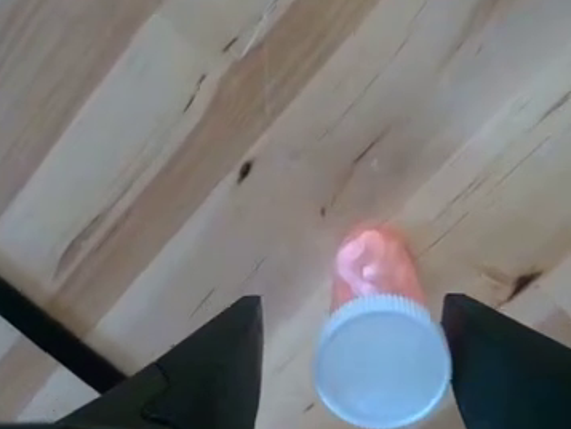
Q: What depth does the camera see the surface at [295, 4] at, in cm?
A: Roughly 14 cm
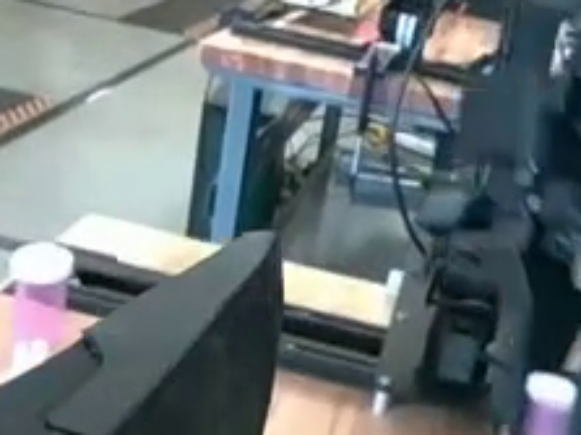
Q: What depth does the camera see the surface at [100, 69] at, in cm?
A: Roughly 430 cm
